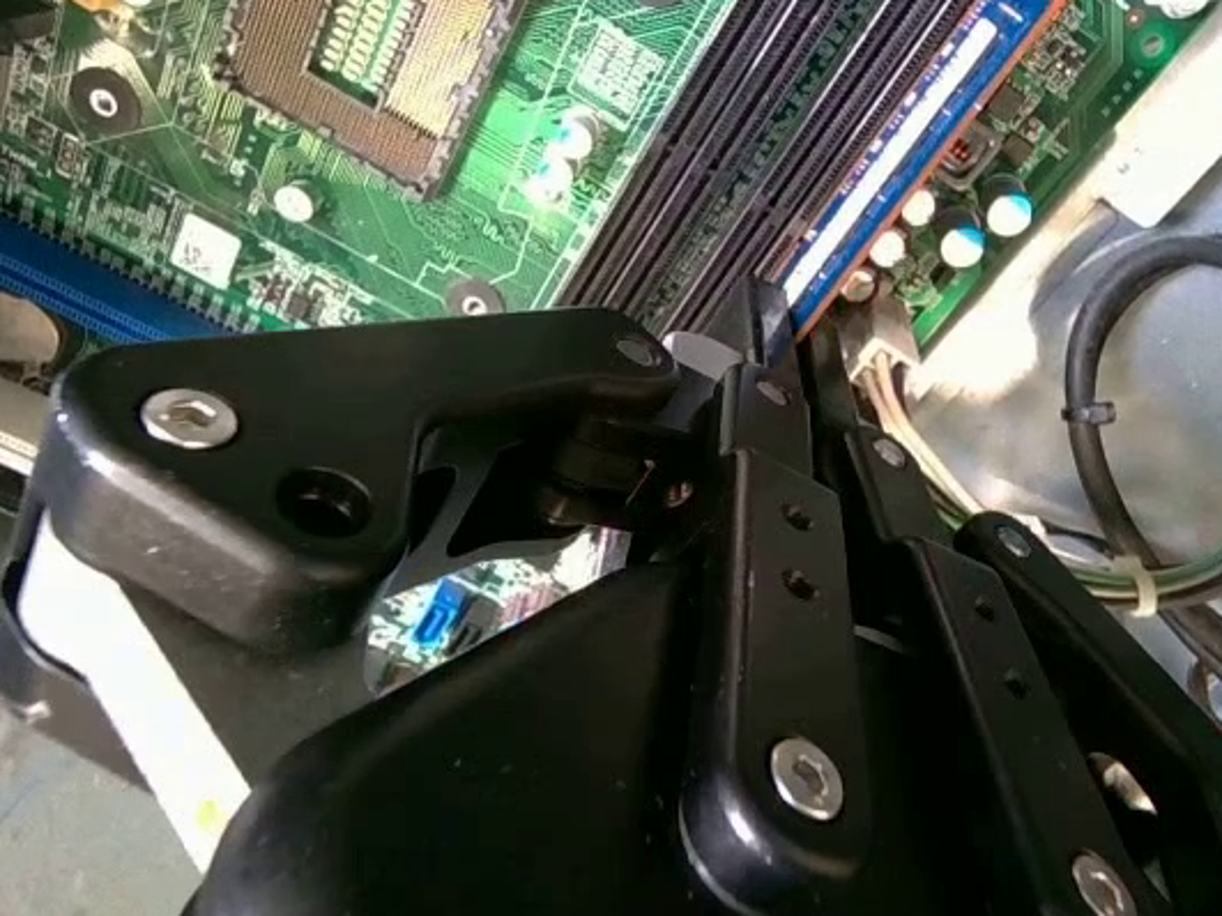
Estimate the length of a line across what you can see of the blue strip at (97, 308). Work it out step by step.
Actual size ≈ 1.3 cm
Opposite edges: (87, 330), (115, 272)
Size in the image = √((115 - 87)² + (330 - 272)²) = 64 px
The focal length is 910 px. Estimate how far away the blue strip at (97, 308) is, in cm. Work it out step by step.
Distance from the camera = focal length · actual size / size in the image = 910 · 1.3 / 64 = 18.5 cm
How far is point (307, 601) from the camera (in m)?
0.064
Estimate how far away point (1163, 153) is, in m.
0.167
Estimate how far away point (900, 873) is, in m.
0.068
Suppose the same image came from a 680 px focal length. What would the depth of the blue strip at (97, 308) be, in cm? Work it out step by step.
Distance from the camera = focal length · actual size / size in the image = 680 · 1.3 / 64 = 13.8 cm
